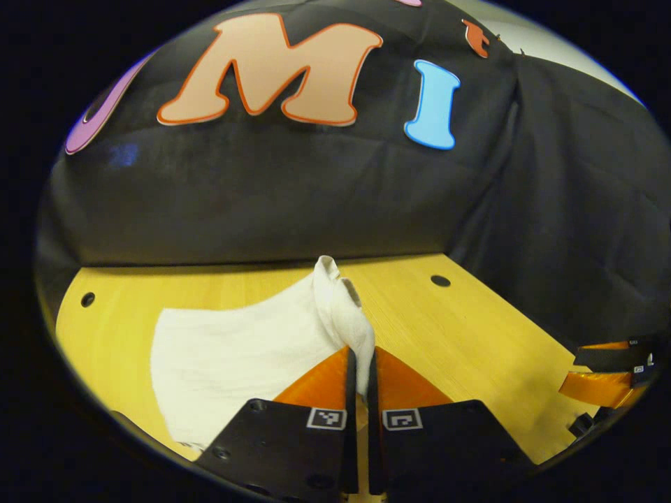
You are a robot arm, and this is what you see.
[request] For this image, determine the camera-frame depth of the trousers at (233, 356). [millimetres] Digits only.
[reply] 227
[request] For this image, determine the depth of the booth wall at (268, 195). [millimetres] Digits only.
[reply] 348
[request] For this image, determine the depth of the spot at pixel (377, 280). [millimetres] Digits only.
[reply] 457
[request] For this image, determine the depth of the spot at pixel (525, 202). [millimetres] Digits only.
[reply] 465
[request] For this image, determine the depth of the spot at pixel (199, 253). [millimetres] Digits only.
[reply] 367
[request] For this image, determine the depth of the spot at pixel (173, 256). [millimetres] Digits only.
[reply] 351
